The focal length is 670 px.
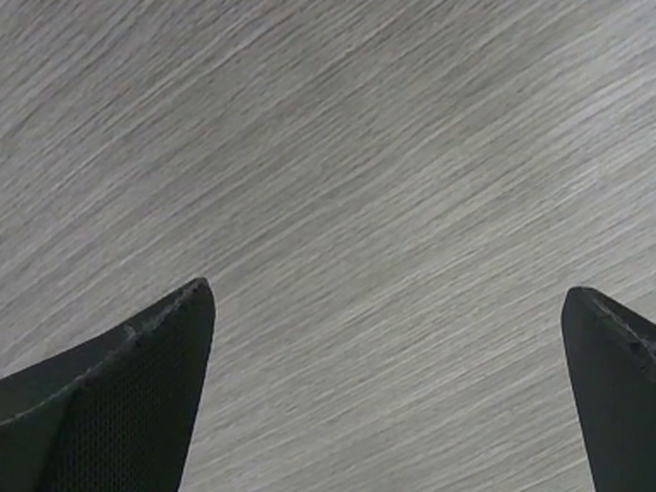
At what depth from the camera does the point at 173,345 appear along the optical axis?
4.91 inches

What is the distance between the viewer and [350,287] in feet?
0.910

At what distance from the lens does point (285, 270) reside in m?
0.280

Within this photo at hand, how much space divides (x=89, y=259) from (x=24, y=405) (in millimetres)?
221

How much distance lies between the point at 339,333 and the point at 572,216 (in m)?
0.108

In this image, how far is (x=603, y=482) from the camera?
0.390ft

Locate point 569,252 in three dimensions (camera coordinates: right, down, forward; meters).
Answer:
(0.093, 0.003, 0.250)

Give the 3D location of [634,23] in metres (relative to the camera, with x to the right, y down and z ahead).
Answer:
(0.101, -0.074, 0.209)

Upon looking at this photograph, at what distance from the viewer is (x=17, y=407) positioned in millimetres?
86

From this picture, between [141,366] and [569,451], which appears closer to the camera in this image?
[141,366]

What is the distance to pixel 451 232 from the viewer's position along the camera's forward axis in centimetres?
25.7

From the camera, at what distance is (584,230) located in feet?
0.802

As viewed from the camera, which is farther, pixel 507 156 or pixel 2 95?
pixel 2 95

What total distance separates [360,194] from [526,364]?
10.0 centimetres

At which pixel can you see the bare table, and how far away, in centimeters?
(408, 54), 23.0 centimeters

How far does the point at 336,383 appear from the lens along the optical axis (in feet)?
0.985

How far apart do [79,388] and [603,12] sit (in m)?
0.195
